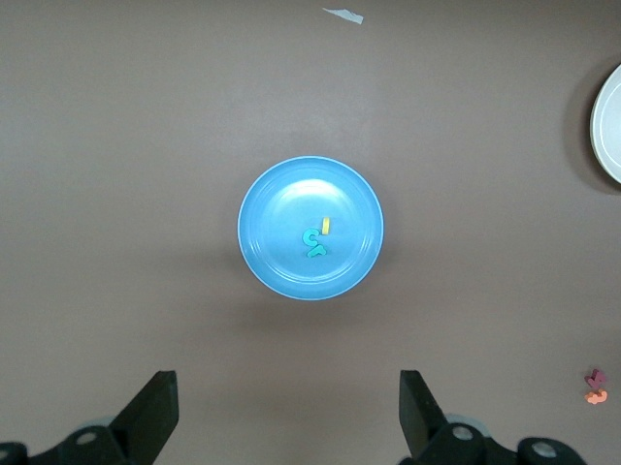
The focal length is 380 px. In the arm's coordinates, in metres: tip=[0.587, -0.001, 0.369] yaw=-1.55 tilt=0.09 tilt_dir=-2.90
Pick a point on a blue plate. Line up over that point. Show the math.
Blue plate: at (311, 220)
Going straight down, the gripper lands at: (301, 235)
Error right in the picture: about 0.015 m
Error up in the picture: about 0.022 m
Picture right, in the arm's axes = (cos(yaw), sin(yaw)) = (cos(-1.55), sin(-1.55)) = (0.021, -1.000)
Picture up, in the arm's axes = (-sin(yaw), cos(yaw)) = (1.000, 0.021)
Move = error right * picture right + error up * picture up = 0.015 * (0.021, -1.000) + 0.022 * (1.000, 0.021) = (0.022, -0.015) m
Goal = tip + move = (0.587, -0.001) + (0.022, -0.015) = (0.609, -0.016) m
Length of the move = sqrt(0.022^2 + (-0.015)^2) = 0.027 m
Already lined up (within 0.02 m)? 0.027 >= 0.02, so no
